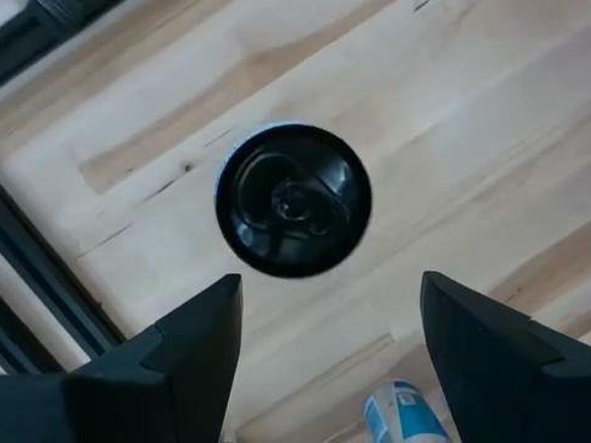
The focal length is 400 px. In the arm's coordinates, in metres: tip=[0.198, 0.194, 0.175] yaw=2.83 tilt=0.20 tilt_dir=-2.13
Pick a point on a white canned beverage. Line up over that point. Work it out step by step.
White canned beverage: pixel (403, 422)
Where the gripper would land: (318, 263)
Gap right in the image ≈ 0.075 m
Gap up in the image ≈ -0.150 m
Image right, in the arm's axes = (cos(yaw), sin(yaw)) = (cos(2.83), sin(2.83)) = (-0.952, 0.307)
Image up, in the arm's axes = (-sin(yaw), cos(yaw)) = (-0.307, -0.952)
Move = gap right × image right + gap up × image up = 0.075 × (-0.952, 0.307) + (-0.150) × (-0.307, -0.952) = (-0.025, 0.166) m
Target = tip + move = (0.198, 0.194) + (-0.025, 0.166) = (0.173, 0.360) m
Distance to move = √((-0.025)² + 0.166²) = 0.168 m
Lined up before moving (within 0.02 m)? 0.168 ≥ 0.02, so no
